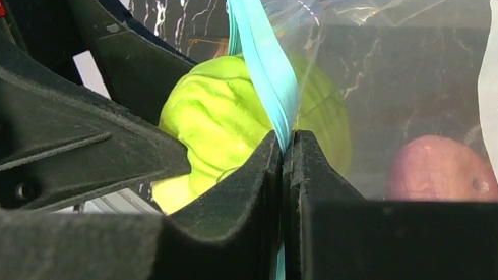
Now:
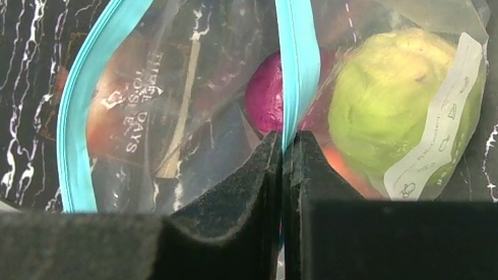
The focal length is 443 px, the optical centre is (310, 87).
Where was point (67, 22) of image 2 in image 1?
[185, 28]
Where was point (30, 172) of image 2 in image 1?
hidden
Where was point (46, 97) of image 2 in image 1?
hidden
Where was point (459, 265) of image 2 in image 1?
on the gripper
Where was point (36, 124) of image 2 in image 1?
hidden
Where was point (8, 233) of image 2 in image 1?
on the gripper
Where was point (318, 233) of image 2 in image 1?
on the gripper
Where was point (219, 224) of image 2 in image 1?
on the gripper
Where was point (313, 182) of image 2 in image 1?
on the gripper
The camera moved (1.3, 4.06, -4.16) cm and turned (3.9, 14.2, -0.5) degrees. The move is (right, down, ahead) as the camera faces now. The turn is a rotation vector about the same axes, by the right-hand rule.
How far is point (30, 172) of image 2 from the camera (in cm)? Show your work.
In image 1: hidden, so can't triangulate
Depth ~ 56.4 cm
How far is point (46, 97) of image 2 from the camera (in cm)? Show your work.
In image 1: hidden, so can't triangulate
Depth ~ 56.8 cm
